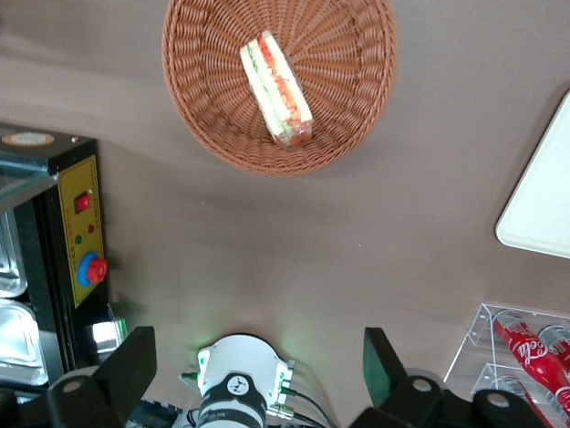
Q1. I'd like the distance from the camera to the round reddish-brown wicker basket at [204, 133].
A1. 490 mm.

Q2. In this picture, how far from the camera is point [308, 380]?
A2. 762 mm.

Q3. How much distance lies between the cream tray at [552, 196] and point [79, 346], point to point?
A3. 819 mm.

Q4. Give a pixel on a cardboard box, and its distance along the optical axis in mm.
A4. Not in frame.

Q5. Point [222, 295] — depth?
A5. 677 mm.

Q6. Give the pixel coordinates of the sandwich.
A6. [276, 87]

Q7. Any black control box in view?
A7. Yes.

